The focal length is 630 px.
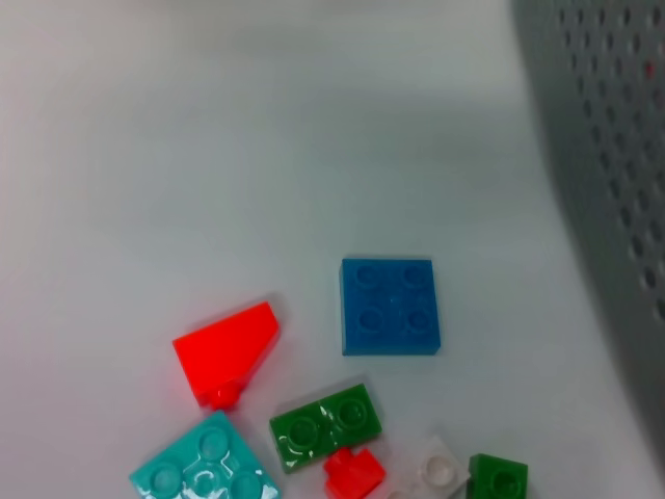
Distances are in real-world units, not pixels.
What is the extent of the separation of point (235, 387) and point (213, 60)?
13.1 centimetres

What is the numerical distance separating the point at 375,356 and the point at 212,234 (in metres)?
0.07

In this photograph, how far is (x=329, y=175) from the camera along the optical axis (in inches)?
9.08

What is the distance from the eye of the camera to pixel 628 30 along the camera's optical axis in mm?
177

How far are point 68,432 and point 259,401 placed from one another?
5.5cm

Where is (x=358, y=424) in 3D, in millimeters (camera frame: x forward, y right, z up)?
(188, 6, -51)

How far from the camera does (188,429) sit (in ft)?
0.62

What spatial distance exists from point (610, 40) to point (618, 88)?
16mm

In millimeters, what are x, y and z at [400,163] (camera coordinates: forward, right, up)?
(236, 23, 34)

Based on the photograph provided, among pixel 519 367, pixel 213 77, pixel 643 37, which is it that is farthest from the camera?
pixel 213 77

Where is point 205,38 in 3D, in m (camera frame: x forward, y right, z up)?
(0.251, -0.053, 0.085)

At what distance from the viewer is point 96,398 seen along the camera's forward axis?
0.621 feet

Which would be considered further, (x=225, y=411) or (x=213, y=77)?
(x=213, y=77)

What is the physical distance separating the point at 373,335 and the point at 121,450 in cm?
8.2

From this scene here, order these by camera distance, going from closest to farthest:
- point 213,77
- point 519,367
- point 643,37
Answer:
point 643,37 → point 519,367 → point 213,77

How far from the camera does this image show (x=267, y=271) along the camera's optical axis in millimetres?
212

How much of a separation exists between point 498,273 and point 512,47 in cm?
10.5

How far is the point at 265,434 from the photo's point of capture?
19.0cm

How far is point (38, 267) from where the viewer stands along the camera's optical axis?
20.4 cm

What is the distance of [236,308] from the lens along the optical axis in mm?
206

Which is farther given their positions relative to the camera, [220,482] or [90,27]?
[90,27]

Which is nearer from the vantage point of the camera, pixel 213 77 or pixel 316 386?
pixel 316 386

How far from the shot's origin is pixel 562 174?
230 millimetres
